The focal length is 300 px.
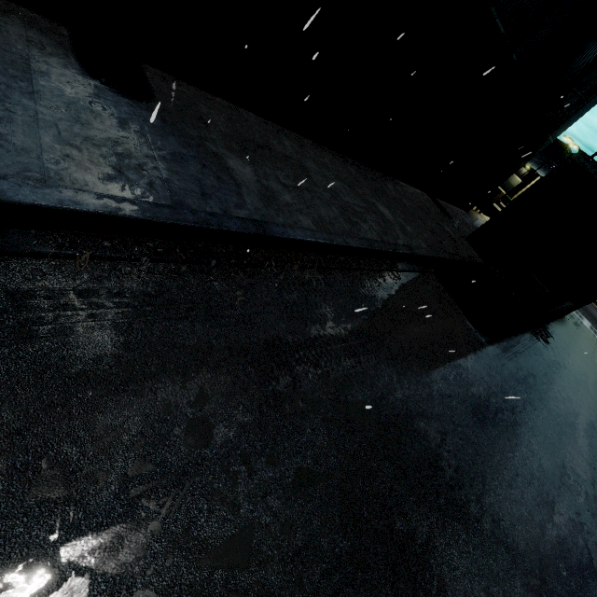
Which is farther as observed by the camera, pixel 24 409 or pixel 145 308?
pixel 145 308

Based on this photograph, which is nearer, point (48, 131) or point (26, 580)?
point (26, 580)

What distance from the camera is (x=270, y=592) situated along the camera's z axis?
229cm

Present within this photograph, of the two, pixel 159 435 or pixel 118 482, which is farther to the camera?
pixel 159 435

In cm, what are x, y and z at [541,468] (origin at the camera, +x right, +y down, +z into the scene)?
(462, 324, 568)

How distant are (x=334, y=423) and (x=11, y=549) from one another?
2794 mm

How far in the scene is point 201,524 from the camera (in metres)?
2.30

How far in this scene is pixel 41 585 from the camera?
1.72 m

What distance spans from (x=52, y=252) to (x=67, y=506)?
2.15 m

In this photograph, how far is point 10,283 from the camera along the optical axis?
254 cm

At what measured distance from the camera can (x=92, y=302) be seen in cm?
282

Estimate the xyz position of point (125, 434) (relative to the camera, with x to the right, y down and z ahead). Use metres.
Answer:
(-1.37, 1.08, 2.37)

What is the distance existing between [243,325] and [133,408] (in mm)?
1499

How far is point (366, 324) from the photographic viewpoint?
206 inches

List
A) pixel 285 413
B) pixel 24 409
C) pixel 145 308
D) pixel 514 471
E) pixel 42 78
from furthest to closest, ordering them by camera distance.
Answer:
pixel 514 471 > pixel 42 78 > pixel 285 413 > pixel 145 308 > pixel 24 409

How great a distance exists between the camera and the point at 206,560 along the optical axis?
2.19 metres

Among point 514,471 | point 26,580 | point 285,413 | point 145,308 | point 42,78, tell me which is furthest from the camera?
point 514,471

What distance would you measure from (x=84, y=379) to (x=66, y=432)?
410mm

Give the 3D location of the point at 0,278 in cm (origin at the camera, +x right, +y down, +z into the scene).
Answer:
(-251, -17, 251)

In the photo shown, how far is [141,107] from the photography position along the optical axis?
4.77m

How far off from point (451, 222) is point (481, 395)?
9.79 metres

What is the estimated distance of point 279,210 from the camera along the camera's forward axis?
5.32m

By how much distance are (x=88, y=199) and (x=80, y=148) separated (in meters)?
0.90
